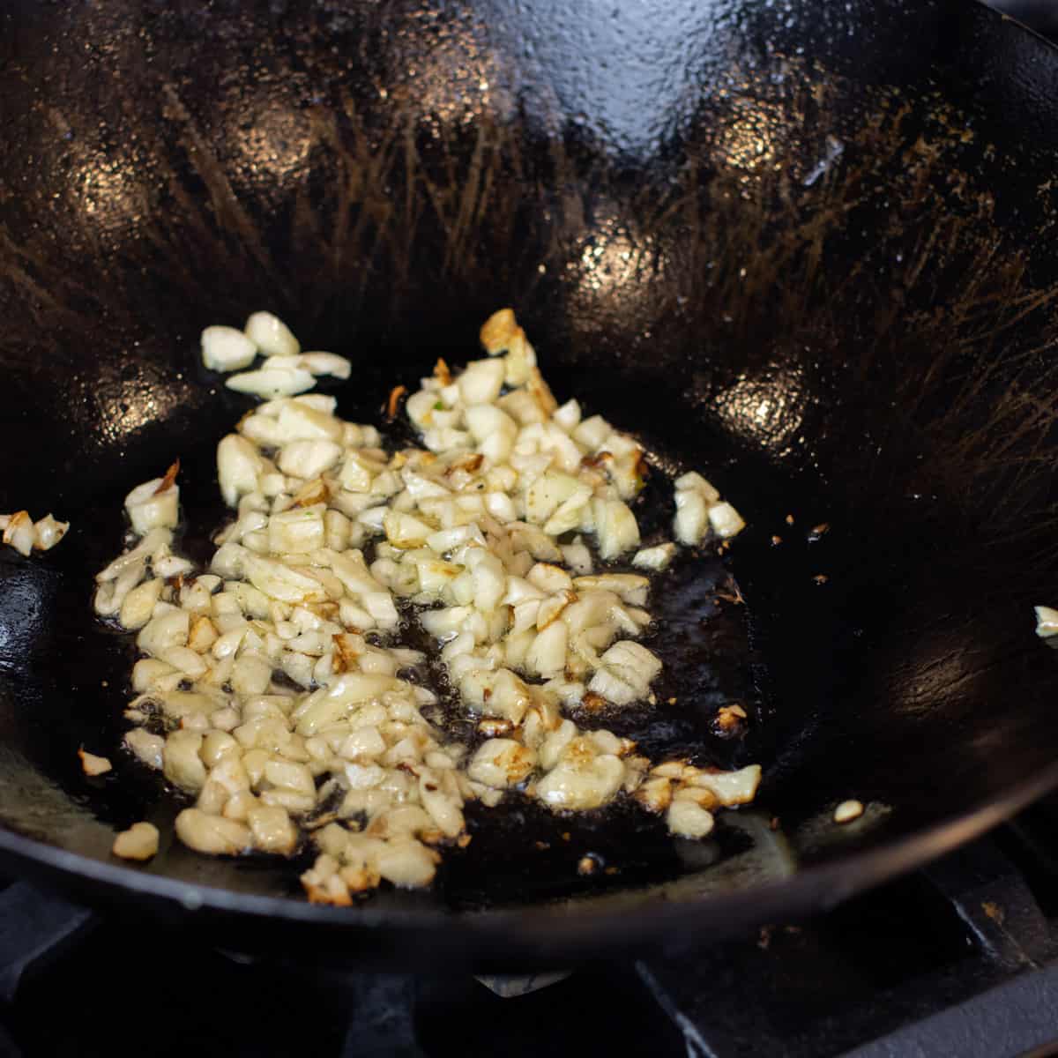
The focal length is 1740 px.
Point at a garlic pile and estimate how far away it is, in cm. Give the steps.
Position in the image: (376, 562)
Endpoints: (137, 689), (741, 525)
Size in the image = sqrt((741 - 137)**2 + (689 - 525)**2) = 626 px
Real size ~ 10.7 cm
Depth = focal length * real size / size in the image = 1740 * 10.7 / 626 = 29.7 cm
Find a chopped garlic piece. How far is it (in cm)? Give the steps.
Position in the image: (273, 379)
Endpoints: (224, 383), (312, 376)
Size in the image = sqrt((312 - 224)**2 + (383 - 376)**2) = 88 px
Real size ~ 1.7 cm
Depth = focal length * real size / size in the image = 1740 * 1.7 / 88 = 33.6 cm
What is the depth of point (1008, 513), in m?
0.297
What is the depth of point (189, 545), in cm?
31.6
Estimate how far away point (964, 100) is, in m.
0.316
